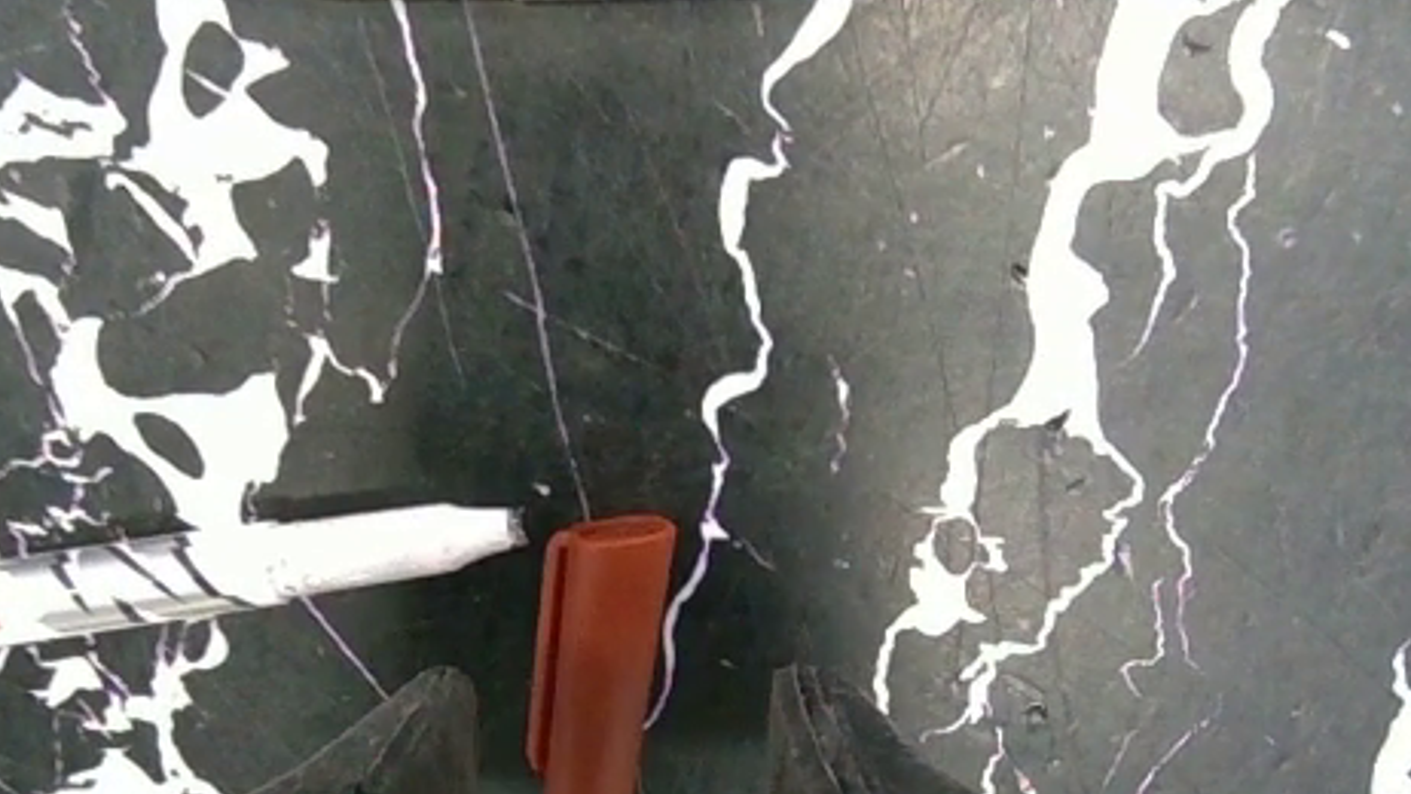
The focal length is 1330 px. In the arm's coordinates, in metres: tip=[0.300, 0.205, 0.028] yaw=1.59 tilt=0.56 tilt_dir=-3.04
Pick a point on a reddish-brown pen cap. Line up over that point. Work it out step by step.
Reddish-brown pen cap: pixel (612, 551)
Where the gripper would land: (625, 658)
Error right in the picture: about -0.002 m
Error up in the picture: about 0.014 m
Picture right, in the arm's axes = (cos(yaw), sin(yaw)) = (cos(1.59), sin(1.59)) = (-0.019, 1.000)
Picture up, in the arm's axes = (-sin(yaw), cos(yaw)) = (-1.000, -0.019)
Move = error right * picture right + error up * picture up = -0.002 * (-0.019, 1.000) + 0.014 * (-1.000, -0.019) = (-0.014, -0.002) m
Target = tip + move = (0.300, 0.205) + (-0.014, -0.002) = (0.286, 0.203) m
Length of the move = sqrt((-0.014)^2 + (-0.002)^2) = 0.014 m
Lined up before the move (within 0.02 m)? 0.014 < 0.02, so yes
